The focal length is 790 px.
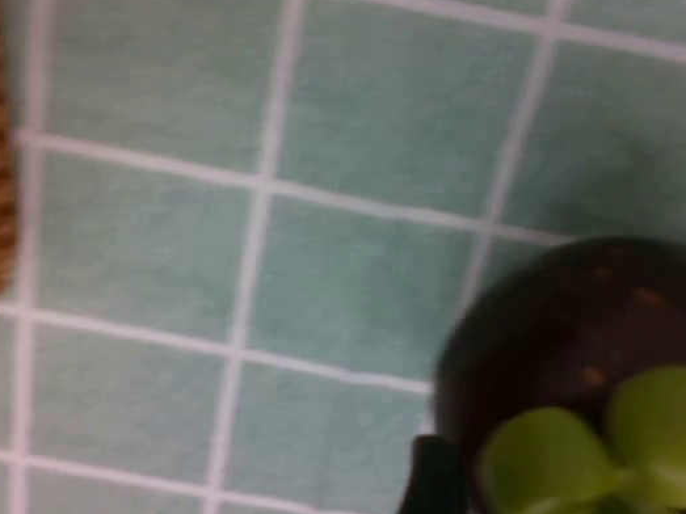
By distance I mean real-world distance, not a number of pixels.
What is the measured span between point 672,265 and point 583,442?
0.035 metres

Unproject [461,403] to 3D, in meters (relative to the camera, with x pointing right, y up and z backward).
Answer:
(0.020, -0.024, -0.131)

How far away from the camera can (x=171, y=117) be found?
0.479 feet

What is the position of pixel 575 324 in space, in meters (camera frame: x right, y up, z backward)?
(0.036, -0.010, -0.121)

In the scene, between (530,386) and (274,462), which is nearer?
(530,386)

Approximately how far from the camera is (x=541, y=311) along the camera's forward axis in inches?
4.94

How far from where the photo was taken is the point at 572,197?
14.9 cm

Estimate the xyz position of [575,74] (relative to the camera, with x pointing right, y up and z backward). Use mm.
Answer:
(41, 32, -140)

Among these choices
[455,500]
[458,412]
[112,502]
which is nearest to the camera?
[455,500]

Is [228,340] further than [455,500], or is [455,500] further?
[228,340]

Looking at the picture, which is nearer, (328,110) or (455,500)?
(455,500)

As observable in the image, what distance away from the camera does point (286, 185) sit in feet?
0.493

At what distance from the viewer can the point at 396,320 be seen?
0.527ft

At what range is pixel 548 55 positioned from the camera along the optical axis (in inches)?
5.48

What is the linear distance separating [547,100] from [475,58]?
1.5 centimetres

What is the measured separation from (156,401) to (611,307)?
0.323 feet

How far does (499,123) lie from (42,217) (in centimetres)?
8.9

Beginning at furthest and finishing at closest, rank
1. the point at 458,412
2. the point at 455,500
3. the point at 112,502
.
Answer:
the point at 112,502 > the point at 458,412 > the point at 455,500

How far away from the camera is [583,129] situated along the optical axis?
144 mm

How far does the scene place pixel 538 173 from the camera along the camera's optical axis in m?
0.147

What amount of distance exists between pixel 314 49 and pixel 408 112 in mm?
20

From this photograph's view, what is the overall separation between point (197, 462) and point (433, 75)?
99 mm

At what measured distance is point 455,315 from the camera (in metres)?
0.159
